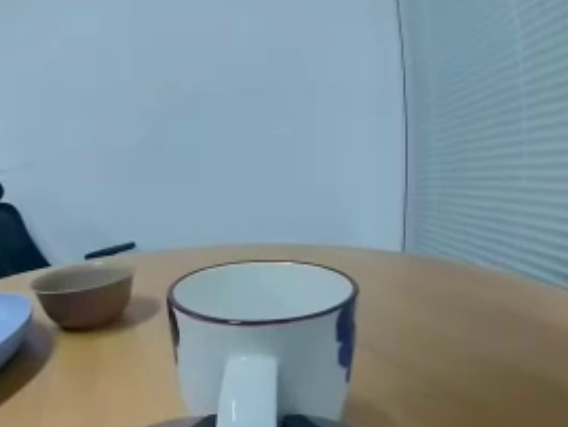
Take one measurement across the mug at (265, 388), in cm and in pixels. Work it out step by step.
True size ≈ 6.2 cm
Opposite edges: (182, 388), (345, 388)
Size in pixels = 345 − 182 = 163 px
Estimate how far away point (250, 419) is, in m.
0.089
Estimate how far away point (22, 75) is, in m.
1.248
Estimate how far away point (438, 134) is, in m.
0.821
